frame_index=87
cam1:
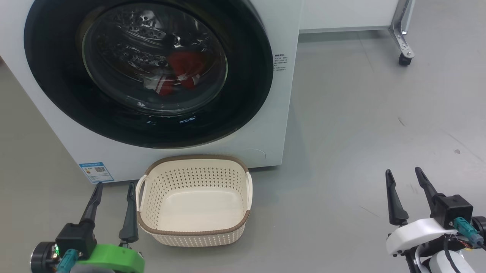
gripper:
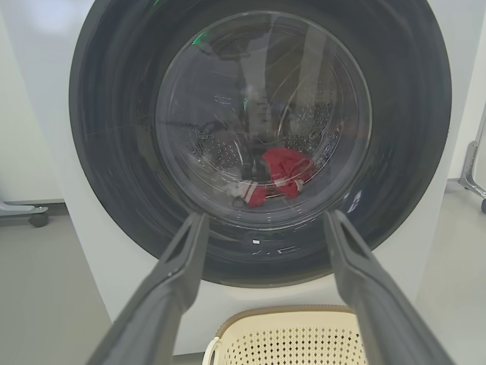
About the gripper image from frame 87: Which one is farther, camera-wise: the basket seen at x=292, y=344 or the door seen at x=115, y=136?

The basket

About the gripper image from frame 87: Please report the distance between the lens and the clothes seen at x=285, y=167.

48.9 cm

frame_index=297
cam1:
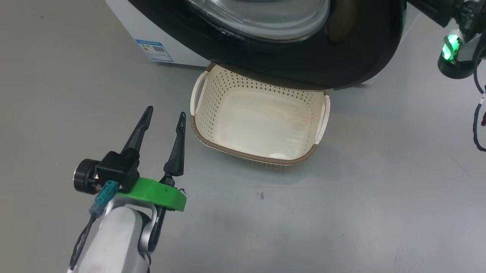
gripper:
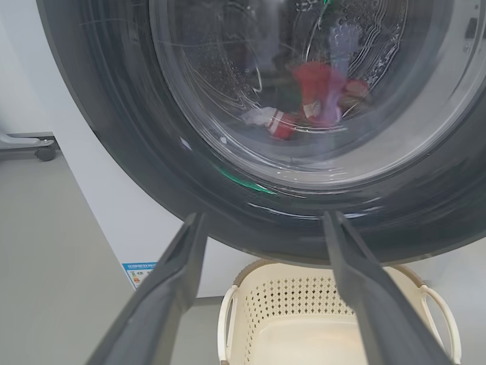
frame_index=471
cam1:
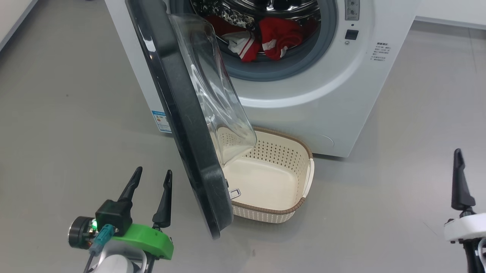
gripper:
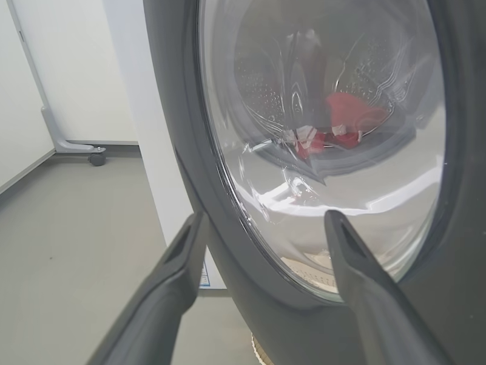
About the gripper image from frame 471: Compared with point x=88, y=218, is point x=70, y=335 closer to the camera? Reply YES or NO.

YES

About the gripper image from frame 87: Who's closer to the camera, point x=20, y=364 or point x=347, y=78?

Point x=347, y=78

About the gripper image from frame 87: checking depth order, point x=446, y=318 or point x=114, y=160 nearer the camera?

Point x=114, y=160

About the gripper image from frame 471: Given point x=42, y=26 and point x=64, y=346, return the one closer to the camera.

Point x=64, y=346

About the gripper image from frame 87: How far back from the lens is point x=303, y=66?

38.2 cm

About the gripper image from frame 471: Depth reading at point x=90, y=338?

53.8 cm

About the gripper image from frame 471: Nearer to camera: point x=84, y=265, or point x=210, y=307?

Point x=210, y=307

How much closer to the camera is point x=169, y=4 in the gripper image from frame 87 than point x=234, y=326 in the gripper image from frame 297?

8.6 cm

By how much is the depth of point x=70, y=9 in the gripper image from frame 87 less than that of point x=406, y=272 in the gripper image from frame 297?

8.1 cm

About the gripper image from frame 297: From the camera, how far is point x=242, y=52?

33.7 cm

